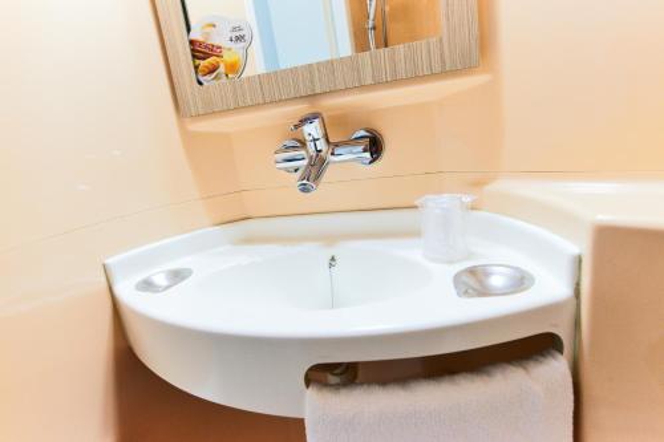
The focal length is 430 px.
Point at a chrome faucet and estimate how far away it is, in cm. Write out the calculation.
Pixel: (324, 151)
Edge pixels: (275, 159), (381, 142)
Size in pixels = sqrt((381 - 275)^2 + (159 - 142)^2) = 107 px
True size ≈ 19.6 cm
Distance = focal length * true size / size in pixels = 430 * 19.6 / 107 = 78.8 cm
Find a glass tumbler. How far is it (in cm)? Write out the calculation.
Pixel: (445, 226)
Edge pixels: (444, 262), (445, 194)
Size in pixels = sqrt((445 - 444)^2 + (262 - 194)^2) = 68 px
True size ≈ 10.7 cm
Distance = focal length * true size / size in pixels = 430 * 10.7 / 68 = 67.7 cm
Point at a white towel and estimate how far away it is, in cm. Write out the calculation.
Pixel: (452, 406)
Edge pixels: (306, 417), (571, 398)
Size in pixels = sqrt((571 - 306)^2 + (417 - 398)^2) = 266 px
True size ≈ 30.4 cm
Distance = focal length * true size / size in pixels = 430 * 30.4 / 266 = 49.1 cm
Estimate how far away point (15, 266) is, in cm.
65.9
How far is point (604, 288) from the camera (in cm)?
48.4
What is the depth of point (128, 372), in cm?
79.7
